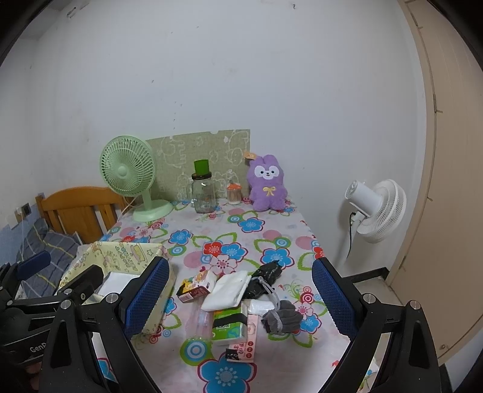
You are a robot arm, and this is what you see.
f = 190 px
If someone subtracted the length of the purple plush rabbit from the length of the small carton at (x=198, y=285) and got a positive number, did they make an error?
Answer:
Yes
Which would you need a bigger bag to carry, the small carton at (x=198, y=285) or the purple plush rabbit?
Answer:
The purple plush rabbit
